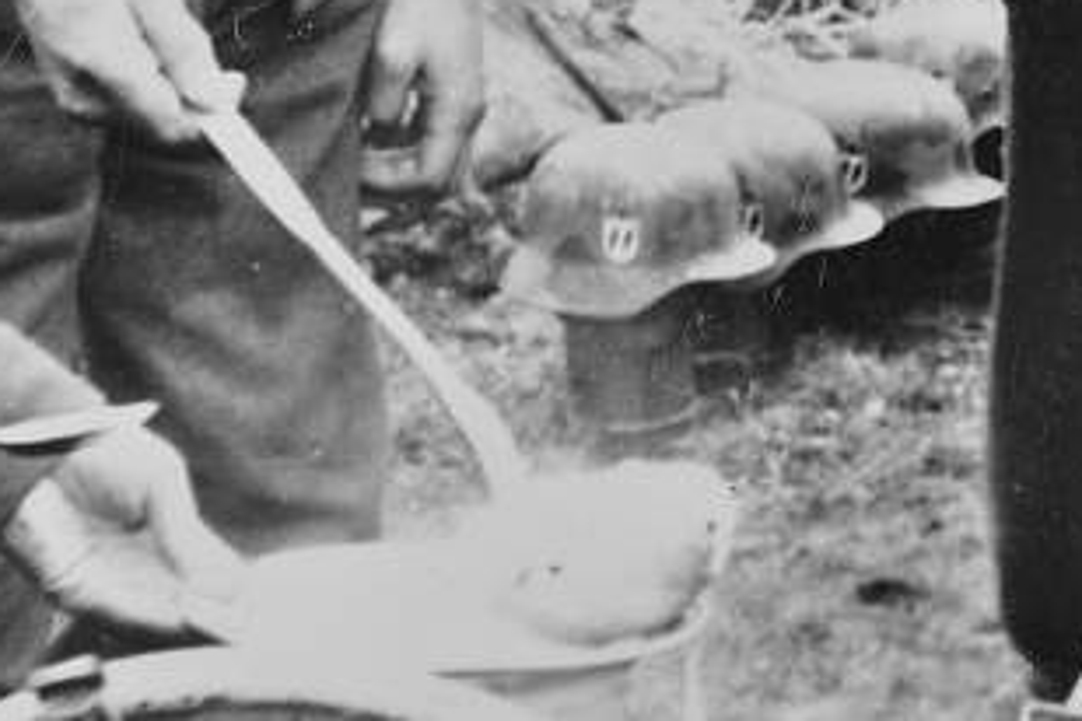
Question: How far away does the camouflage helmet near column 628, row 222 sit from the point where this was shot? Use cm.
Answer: It's about 420.3 cm away.

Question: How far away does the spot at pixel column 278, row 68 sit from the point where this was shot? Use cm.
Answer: It's about 301.7 cm away.

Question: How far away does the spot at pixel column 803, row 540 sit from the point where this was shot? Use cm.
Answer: It's about 424.6 cm away.

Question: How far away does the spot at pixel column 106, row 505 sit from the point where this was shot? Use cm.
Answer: It's about 247.6 cm away.

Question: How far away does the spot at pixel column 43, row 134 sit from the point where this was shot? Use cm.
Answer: It's about 286.2 cm away.

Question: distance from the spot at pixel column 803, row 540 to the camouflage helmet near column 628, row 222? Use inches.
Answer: roughly 16.5 in

